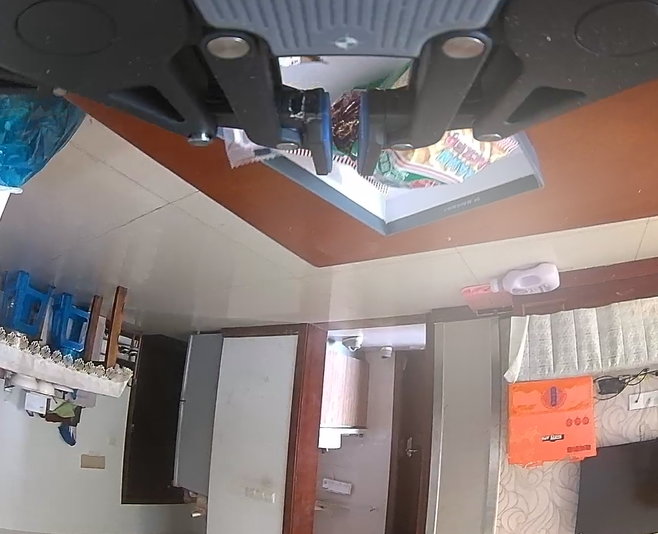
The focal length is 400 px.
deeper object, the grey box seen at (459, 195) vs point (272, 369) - Point (272, 369)
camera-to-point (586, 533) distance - 1.36 m
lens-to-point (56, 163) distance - 1.17 m
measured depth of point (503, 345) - 2.08 m
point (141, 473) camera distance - 3.82 m
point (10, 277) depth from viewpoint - 2.68 m
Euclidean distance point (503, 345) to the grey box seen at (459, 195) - 2.00 m
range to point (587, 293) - 1.59 m
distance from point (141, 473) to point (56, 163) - 4.03 m
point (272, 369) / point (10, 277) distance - 2.50 m
